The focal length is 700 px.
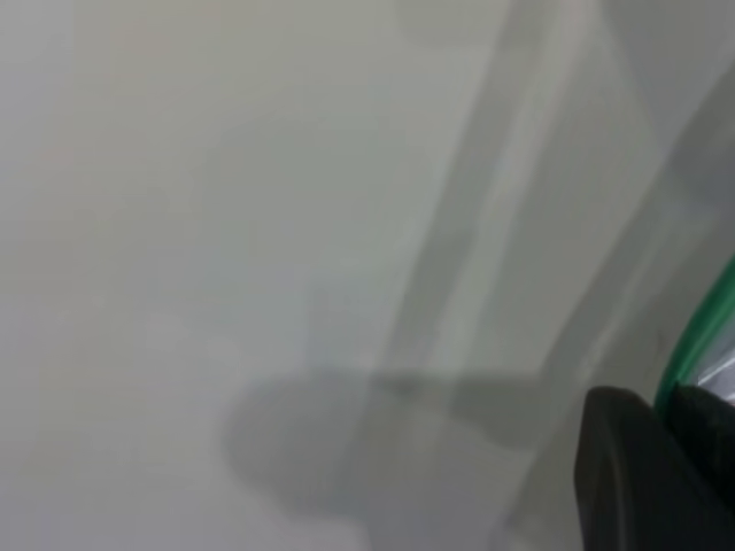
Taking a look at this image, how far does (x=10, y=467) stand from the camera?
181mm

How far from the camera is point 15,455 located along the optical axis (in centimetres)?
18.1

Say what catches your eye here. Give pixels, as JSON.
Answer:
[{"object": "green zipper", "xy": [701, 333]}]

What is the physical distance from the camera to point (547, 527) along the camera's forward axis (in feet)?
0.580
